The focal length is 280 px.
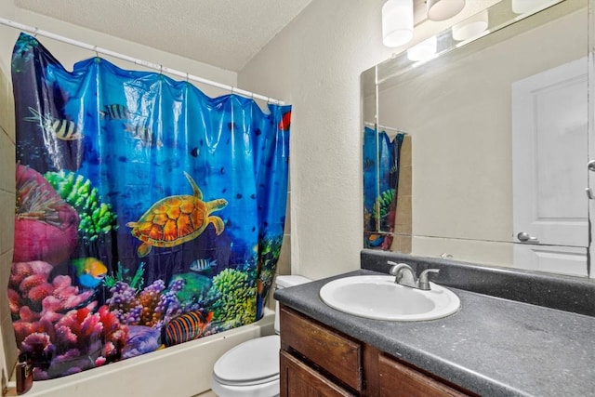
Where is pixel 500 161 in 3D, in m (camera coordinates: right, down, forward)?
(0.71, -0.13, 0.97)

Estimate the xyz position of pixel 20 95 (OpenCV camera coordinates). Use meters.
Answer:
(-1.17, -0.44, 1.17)

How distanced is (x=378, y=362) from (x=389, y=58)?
1229 mm

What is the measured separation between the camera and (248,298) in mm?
1801

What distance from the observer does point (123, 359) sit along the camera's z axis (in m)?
1.43

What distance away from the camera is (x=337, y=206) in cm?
154

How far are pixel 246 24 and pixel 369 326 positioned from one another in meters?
1.98

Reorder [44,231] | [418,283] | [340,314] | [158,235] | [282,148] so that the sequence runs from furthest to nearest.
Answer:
[282,148]
[158,235]
[44,231]
[418,283]
[340,314]

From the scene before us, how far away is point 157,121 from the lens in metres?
1.51

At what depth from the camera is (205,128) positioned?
1667 millimetres

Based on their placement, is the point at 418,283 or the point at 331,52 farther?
the point at 331,52

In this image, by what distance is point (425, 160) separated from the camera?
3.92 feet

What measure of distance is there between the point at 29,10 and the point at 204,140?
1373mm

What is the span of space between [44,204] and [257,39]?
1.67m

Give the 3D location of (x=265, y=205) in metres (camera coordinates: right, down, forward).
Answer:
(-0.22, 0.04, 1.89)

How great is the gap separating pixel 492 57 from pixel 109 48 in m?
2.36

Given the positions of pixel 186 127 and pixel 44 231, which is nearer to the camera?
pixel 44 231

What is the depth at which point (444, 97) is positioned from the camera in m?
1.12

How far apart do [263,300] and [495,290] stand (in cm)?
137

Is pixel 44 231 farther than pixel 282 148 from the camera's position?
No

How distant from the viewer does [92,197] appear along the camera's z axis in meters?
1.32

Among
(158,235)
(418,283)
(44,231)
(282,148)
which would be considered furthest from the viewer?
(282,148)

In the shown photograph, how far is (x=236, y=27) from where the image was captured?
1899mm
